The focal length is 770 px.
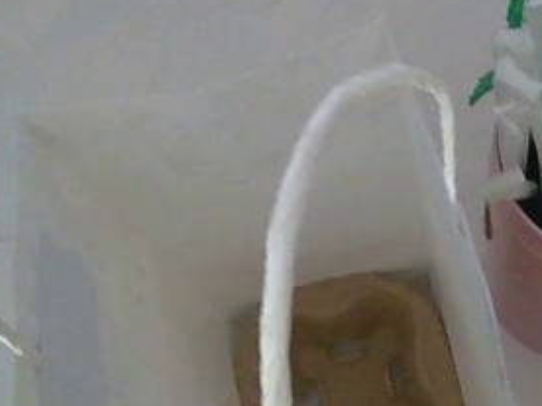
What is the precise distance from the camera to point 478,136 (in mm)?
488

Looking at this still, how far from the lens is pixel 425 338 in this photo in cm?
37.4

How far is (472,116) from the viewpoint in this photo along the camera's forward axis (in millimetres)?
495

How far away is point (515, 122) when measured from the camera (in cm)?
24.5

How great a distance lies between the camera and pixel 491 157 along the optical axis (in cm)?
31.9

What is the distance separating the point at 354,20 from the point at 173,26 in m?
0.134

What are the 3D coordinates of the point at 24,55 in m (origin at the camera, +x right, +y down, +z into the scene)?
(-0.183, -0.111, 0.596)

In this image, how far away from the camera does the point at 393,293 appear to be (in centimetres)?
38.3

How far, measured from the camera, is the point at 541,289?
13.39 inches

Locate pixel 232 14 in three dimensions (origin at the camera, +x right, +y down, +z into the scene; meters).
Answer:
(-0.027, -0.139, 0.571)

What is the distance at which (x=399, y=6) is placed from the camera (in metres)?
0.543

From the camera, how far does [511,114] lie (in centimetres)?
24.3

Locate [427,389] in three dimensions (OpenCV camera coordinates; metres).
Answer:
(0.075, 0.090, 0.366)
